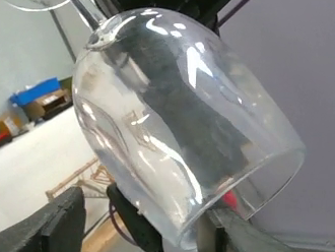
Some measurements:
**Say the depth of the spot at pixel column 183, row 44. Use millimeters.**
Around 136 millimeters.

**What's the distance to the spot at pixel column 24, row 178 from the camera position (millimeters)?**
Around 2707 millimeters.

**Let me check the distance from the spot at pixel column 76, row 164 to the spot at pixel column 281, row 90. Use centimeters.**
Around 251 centimeters.

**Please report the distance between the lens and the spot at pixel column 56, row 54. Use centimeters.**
Around 332 centimeters.

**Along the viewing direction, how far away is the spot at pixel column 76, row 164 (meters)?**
Around 3.02 meters.

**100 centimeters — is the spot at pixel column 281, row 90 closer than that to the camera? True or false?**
True.

